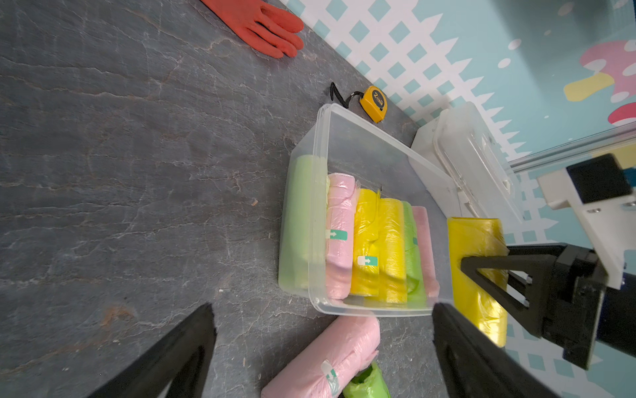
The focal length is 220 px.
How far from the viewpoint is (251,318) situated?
0.22 meters

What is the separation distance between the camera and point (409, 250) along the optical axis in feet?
1.10

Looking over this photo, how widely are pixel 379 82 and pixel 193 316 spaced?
22.52 inches

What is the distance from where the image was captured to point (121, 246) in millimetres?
178

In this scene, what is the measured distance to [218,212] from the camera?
0.23 m

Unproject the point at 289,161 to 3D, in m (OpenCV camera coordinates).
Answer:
(-0.042, -0.040, 0.301)

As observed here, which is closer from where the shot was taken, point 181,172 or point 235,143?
point 181,172

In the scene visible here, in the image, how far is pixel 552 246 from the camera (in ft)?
0.68

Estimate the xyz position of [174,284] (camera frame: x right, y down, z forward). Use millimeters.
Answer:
(-127, 74, 192)

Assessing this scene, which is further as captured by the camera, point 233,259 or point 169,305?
point 233,259

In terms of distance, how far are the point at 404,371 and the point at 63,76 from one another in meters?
0.50

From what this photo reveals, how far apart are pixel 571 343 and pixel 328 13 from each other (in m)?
0.53

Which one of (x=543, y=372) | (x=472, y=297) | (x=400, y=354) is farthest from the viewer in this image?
(x=543, y=372)

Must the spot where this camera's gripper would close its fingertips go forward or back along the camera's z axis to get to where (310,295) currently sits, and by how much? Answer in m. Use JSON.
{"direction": "forward", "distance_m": 0.075}

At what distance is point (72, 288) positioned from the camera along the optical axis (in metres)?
0.16

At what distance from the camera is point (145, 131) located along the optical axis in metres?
0.21

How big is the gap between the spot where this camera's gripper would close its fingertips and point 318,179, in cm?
12.2

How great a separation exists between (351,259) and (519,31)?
517 millimetres

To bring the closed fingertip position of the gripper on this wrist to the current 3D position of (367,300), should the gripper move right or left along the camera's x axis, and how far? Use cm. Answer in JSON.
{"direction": "right", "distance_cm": 5.7}

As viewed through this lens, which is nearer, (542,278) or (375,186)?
(542,278)

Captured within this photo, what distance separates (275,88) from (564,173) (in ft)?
1.07

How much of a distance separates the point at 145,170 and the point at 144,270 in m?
0.08

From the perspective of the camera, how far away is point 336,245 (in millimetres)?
254

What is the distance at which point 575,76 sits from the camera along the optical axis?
479 millimetres

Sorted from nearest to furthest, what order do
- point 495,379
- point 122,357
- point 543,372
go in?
1. point 495,379
2. point 122,357
3. point 543,372

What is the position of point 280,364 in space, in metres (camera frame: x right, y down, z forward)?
(-0.041, 0.164, 0.228)

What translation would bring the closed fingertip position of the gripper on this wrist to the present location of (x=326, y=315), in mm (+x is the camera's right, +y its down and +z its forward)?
(6, 92, 181)
